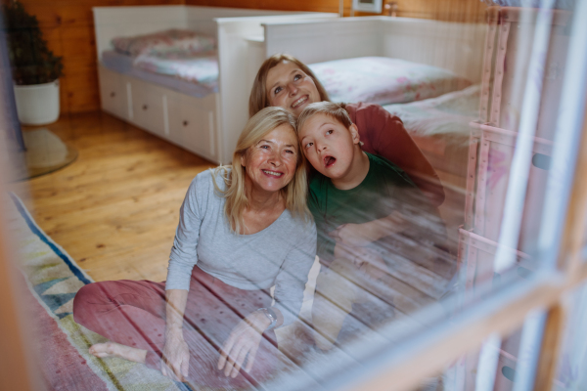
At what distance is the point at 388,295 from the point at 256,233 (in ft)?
0.78

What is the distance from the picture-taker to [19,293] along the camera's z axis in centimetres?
20

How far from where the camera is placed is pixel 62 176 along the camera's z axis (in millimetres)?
1134

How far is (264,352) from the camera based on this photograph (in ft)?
2.29

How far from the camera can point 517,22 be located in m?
0.62

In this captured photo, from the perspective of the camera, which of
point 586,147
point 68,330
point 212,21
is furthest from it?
point 212,21

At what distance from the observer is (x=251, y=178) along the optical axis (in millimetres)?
722

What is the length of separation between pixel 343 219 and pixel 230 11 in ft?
3.38

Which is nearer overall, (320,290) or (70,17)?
(320,290)

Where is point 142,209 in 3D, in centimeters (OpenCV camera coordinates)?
(-46, 4, 140)

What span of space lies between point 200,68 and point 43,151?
0.69 metres

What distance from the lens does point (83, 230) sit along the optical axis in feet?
4.39

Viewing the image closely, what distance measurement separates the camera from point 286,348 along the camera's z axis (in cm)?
67

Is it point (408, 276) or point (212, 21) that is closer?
point (408, 276)

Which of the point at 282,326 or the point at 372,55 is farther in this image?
the point at 372,55

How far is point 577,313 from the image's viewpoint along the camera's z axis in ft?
2.22

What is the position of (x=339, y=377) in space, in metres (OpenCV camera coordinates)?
(0.03, 0.12, 0.30)

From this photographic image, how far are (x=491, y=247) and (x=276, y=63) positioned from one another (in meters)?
0.47

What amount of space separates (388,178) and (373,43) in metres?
0.30

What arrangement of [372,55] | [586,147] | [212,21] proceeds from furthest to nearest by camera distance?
[212,21], [372,55], [586,147]

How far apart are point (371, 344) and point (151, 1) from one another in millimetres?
1206

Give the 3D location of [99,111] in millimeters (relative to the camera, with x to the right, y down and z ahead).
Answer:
(-490, -211, 1156)

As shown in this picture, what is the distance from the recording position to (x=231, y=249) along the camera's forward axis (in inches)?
30.5
